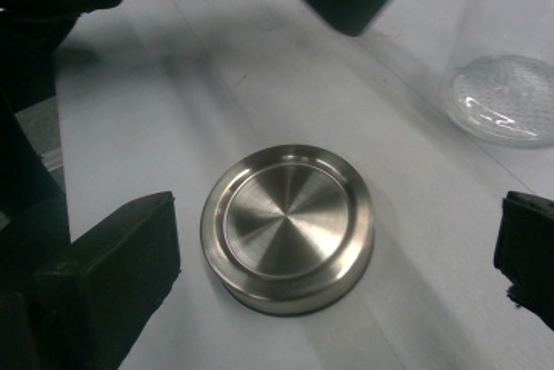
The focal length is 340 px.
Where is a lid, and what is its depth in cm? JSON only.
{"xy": [288, 227], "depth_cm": 13.4}
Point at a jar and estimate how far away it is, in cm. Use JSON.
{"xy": [519, 93], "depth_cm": 18.3}
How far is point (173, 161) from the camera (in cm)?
18.6
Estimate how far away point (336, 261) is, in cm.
12.3
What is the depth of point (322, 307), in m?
0.130
